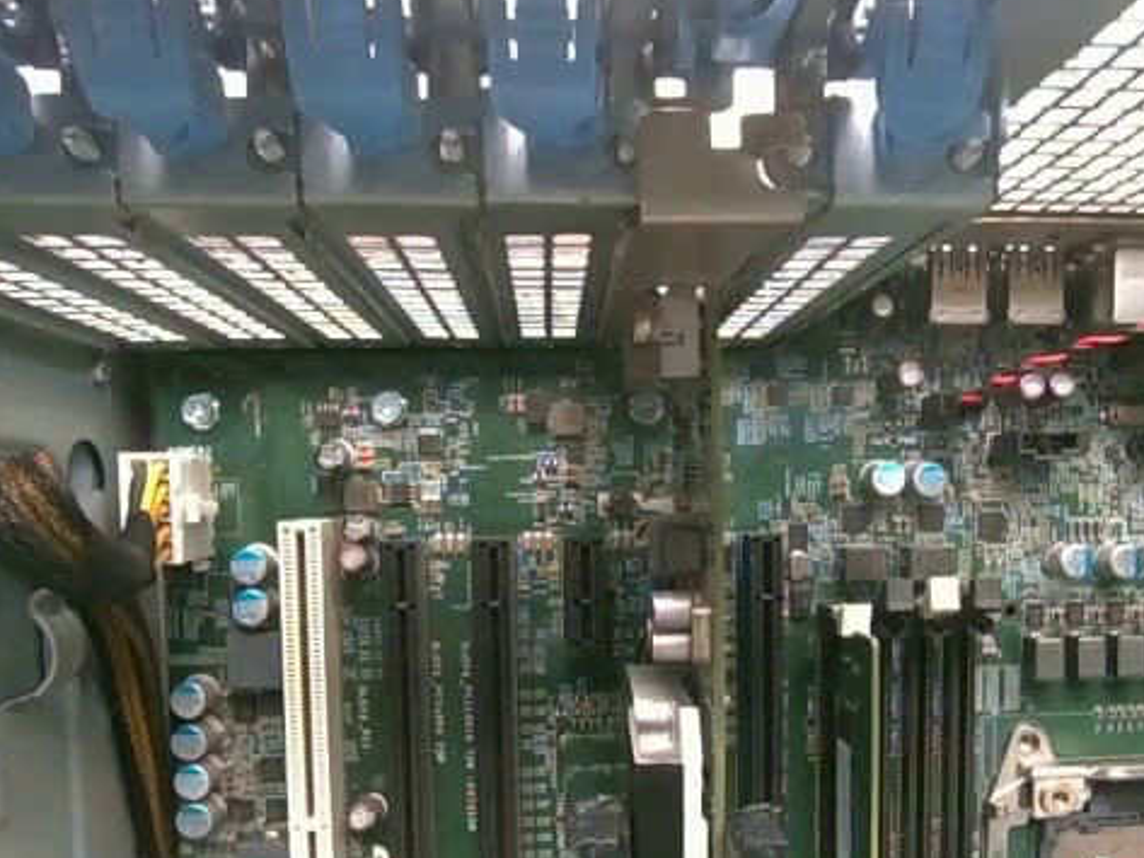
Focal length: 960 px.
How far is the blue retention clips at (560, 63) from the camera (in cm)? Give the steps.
Real size ≈ 1.1 cm
Edge pixels: (490, 65), (599, 62)
Size in the image = √((599 - 490)² + (65 - 62)²) = 109 px
Distance = focal length · real size / size in the image = 960 · 1.1 / 109 = 9.7 cm
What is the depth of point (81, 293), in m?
0.152
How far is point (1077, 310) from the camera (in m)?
0.217
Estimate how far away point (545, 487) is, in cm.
22.2
